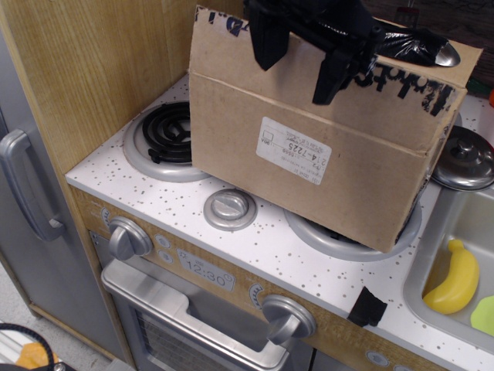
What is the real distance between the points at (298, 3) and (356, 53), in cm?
4.6
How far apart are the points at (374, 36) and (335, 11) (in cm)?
2.9
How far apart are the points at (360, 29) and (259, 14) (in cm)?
6.9
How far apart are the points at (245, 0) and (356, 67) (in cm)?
9.1
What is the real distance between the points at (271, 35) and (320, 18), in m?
0.058
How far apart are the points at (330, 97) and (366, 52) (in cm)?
4.2
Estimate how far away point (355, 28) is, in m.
0.267
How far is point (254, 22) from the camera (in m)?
0.309
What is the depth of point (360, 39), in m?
0.277
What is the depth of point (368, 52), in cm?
27.5
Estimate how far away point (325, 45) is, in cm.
29.2
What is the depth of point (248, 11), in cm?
30.6
